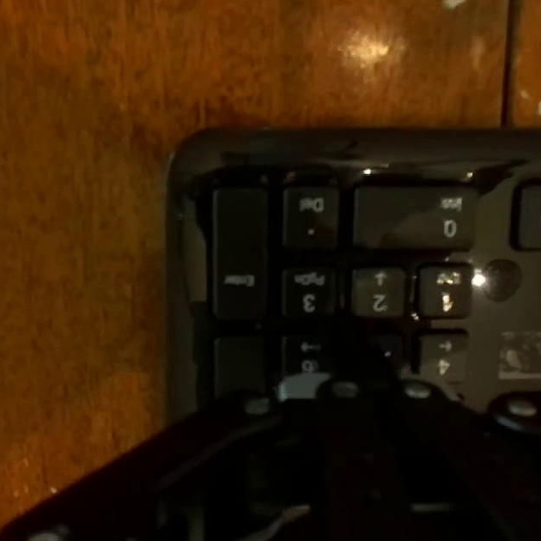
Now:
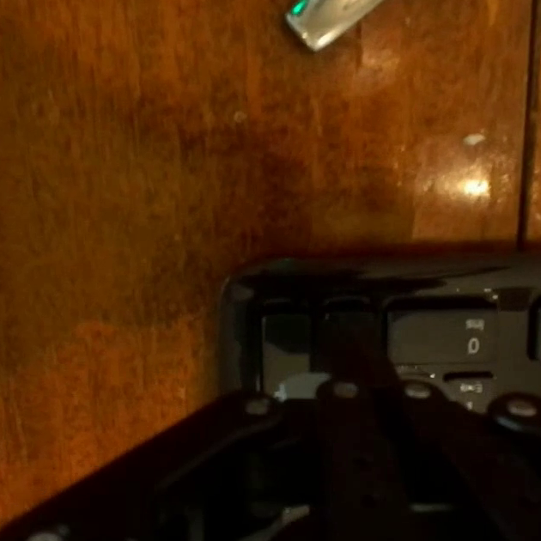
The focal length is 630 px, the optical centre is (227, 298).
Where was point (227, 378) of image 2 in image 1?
[176, 273]
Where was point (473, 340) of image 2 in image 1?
[449, 222]
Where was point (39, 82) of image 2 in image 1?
out of view
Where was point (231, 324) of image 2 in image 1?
[180, 201]
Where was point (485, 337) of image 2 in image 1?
[463, 219]
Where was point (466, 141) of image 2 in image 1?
[445, 3]
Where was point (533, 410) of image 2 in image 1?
on the gripper
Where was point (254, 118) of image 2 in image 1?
out of view
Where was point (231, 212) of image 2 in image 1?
[183, 79]
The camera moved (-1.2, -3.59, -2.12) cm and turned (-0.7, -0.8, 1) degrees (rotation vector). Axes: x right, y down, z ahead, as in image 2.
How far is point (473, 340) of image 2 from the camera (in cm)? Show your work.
Same point in image 1: (449, 222)
Lens distortion: small
Without the rotation = (449, 222) rotated by (0.7, 0.8, -1) degrees = (458, 210)
Parallax in y = 210 - 340 = -130 px
Pixels from centre = 210 - 298 = -88 px
Depth = (focal length × move down - pixels from centre × move ahead) / parallax = (630 × (-3.59) - (-88) × (-2.12)) / (-130) = (-2261.7 - 186.56) / (-130) = -2448.26 / (-130) = 18.8 cm
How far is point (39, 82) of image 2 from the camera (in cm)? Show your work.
Same point in image 1: out of view, so can't triangulate
Depth by eye ≈ 18.2 cm
